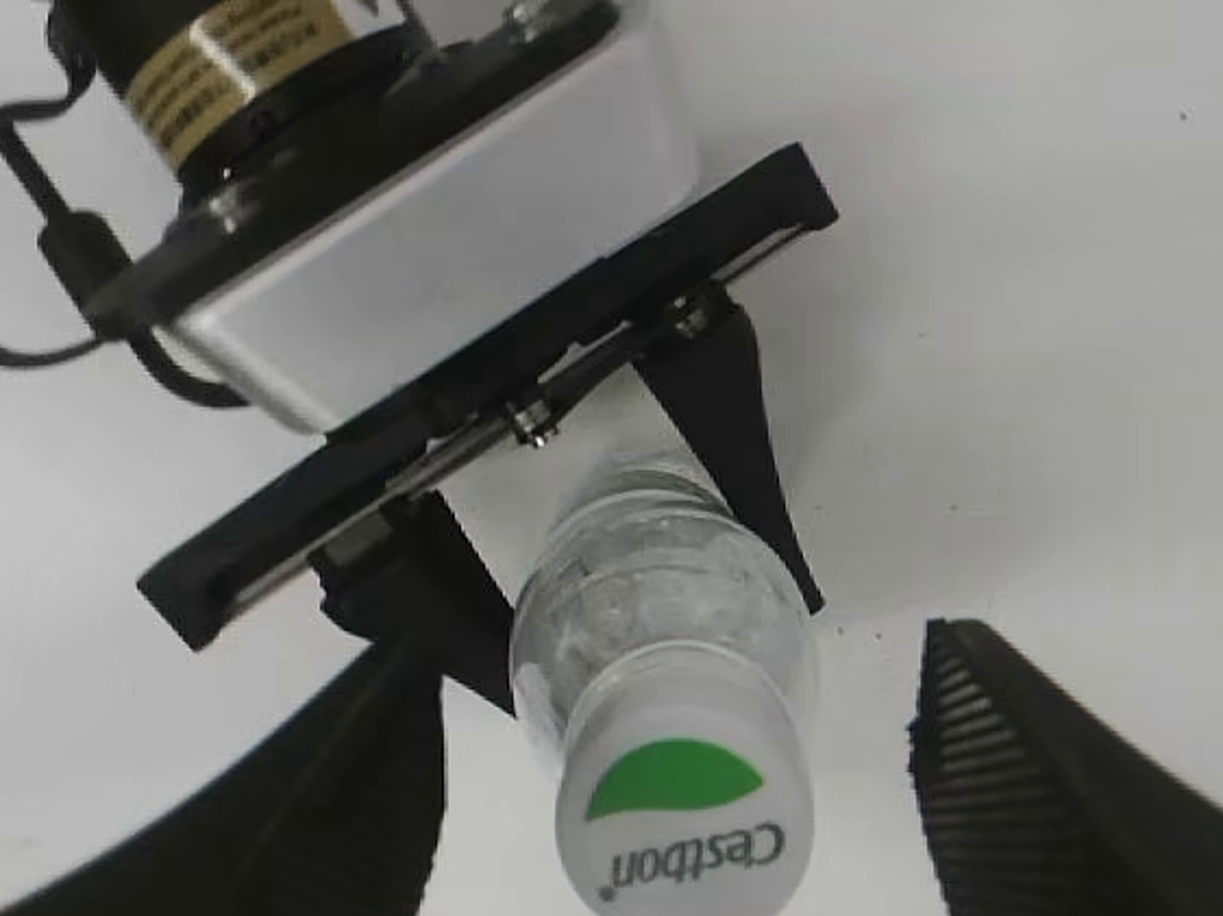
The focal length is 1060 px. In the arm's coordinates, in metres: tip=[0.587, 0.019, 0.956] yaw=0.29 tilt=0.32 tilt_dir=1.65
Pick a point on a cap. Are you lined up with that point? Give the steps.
Cap: pixel (682, 845)
Going straight down, the gripper lands at: (675, 664)
Error right in the image: about 0.000 m
Error up in the image: about -0.020 m
Image right, in the arm's axes = (cos(yaw), sin(yaw)) = (cos(0.29), sin(0.29)) = (0.958, 0.286)
Image up, in the arm's axes = (-sin(yaw), cos(yaw)) = (-0.286, 0.958)
Move = error right * image right + error up * image up = 0.000 * (0.958, 0.286) + (-0.020) * (-0.286, 0.958) = (0.006, -0.019) m
Goal = tip + move = (0.587, 0.019) + (0.006, -0.019) = (0.593, 0.000) m
Distance to move = sqrt(0.006^2 + (-0.019)^2) = 0.01992 m
Lined up (within 0.02 m)? 0.01992 < 0.02, so yes
